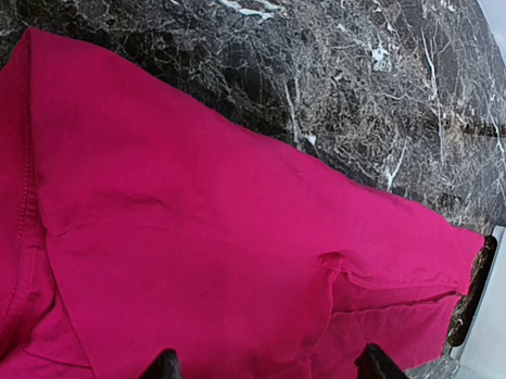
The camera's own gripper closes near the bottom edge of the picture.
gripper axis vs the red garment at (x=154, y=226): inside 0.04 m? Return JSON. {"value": false}
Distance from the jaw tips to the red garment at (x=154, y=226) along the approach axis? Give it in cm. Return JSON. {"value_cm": 9.6}
